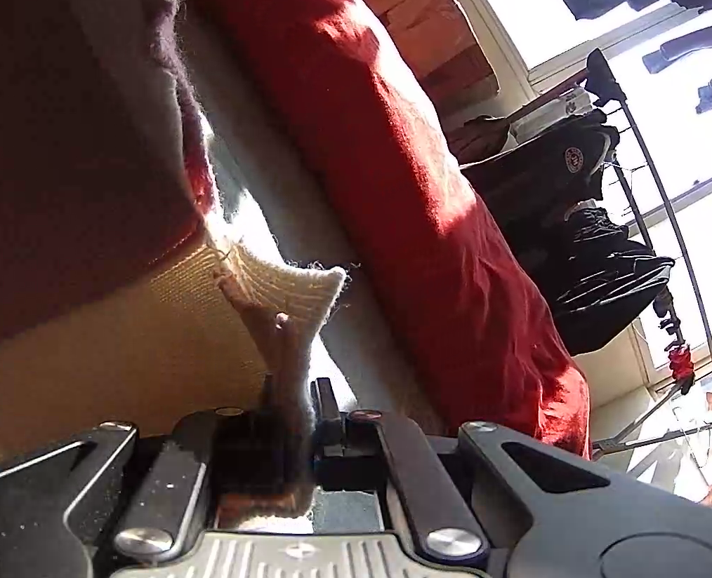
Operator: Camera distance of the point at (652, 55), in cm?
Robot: Approximately 171.2 cm.
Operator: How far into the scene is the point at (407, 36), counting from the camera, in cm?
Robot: Estimated at 149.1 cm.
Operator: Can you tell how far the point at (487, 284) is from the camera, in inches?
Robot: About 24.9 in from the camera.
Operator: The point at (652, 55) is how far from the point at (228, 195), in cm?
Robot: Looks like 207.2 cm.
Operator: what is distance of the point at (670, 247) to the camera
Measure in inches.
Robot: That's 79.7 in.
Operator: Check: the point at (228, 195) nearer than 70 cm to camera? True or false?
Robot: True
